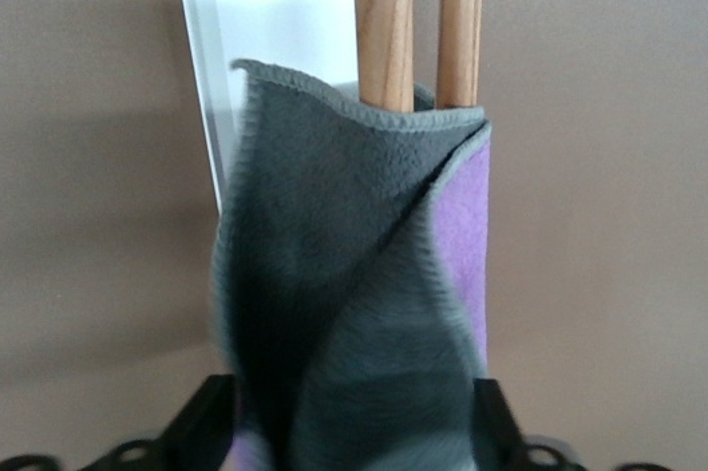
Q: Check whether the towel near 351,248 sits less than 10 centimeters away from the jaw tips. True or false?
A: True.
